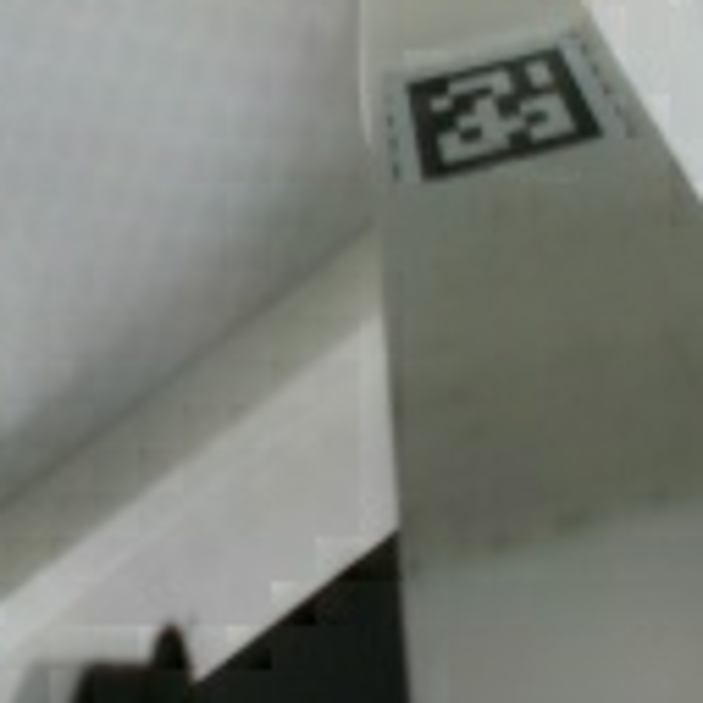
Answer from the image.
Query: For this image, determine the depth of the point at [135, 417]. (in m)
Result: Approx. 0.205 m
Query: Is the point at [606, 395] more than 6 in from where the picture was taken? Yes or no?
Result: No
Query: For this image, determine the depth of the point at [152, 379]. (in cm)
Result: Approx. 20.6 cm
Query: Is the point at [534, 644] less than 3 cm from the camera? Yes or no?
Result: No
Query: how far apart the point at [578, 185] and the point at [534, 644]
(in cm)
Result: Approx. 3.7 cm
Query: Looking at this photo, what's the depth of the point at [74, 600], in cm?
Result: Approx. 18.8 cm
